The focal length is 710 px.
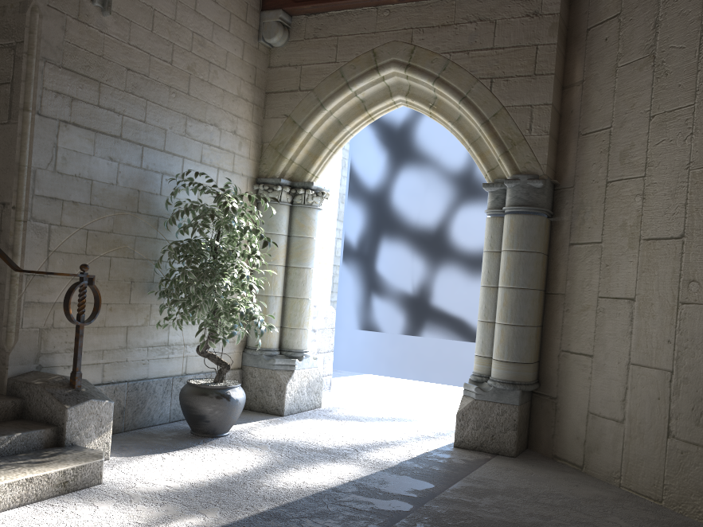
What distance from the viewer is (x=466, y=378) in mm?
10767

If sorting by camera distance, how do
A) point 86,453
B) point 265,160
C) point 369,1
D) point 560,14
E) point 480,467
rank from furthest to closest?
point 265,160 → point 369,1 → point 560,14 → point 480,467 → point 86,453

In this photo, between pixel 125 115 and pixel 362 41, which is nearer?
pixel 125 115

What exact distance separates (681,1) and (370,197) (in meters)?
3.65

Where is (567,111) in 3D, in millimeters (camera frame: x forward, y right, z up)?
(4614, 1394, 978)

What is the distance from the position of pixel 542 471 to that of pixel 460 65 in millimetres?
2616

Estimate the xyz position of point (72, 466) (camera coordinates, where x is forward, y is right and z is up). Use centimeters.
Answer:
(297, -119, -87)

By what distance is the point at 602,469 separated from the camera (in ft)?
13.0

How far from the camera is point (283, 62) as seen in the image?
5.31 m

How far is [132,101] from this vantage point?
4143 millimetres

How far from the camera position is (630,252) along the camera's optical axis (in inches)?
154

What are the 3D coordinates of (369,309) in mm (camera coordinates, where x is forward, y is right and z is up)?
(6917, 172, -451)

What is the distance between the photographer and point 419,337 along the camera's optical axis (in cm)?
1116

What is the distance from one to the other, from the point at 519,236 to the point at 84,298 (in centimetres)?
256

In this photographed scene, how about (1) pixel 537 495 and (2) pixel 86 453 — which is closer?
(2) pixel 86 453

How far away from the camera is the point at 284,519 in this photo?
2849 millimetres

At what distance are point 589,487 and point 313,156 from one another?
118 inches

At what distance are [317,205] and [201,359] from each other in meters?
1.44

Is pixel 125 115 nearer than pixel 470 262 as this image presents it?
Yes

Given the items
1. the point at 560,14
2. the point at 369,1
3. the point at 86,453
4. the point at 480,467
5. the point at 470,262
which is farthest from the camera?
the point at 470,262

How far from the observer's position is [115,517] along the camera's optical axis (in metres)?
2.72

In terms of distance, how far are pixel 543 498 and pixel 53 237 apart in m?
2.84

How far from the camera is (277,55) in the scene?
17.5 feet
